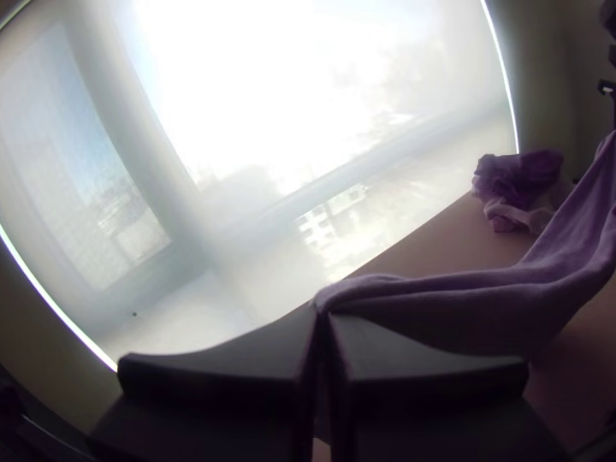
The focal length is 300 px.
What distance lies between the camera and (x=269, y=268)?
0.900 m

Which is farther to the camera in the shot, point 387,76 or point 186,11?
point 387,76

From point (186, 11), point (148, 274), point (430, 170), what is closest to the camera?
point (186, 11)

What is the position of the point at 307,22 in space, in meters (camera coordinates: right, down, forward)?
(-0.008, -0.588, 0.683)

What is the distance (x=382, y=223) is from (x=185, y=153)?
66.0 cm

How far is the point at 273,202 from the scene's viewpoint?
2.760 feet

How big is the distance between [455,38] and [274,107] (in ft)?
2.478

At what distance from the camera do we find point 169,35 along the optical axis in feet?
1.886

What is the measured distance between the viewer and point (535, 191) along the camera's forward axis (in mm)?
591

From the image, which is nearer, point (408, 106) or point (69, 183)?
point (69, 183)

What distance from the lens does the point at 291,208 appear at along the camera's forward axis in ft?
2.840

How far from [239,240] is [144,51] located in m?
0.604

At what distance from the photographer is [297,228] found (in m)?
0.891

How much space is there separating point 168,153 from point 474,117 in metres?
1.085

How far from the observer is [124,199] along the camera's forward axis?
68.5 cm

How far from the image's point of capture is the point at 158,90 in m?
0.623

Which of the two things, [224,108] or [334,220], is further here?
[334,220]

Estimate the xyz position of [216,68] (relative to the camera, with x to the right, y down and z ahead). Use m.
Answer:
(-0.242, -0.422, 0.656)

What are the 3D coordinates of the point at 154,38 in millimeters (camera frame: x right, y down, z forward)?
(-399, -493, 563)

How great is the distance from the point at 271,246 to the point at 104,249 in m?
0.508

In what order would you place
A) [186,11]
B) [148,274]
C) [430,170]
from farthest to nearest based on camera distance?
[430,170] → [148,274] → [186,11]

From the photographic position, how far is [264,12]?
63.4 centimetres

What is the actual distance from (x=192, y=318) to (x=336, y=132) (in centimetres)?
72.7
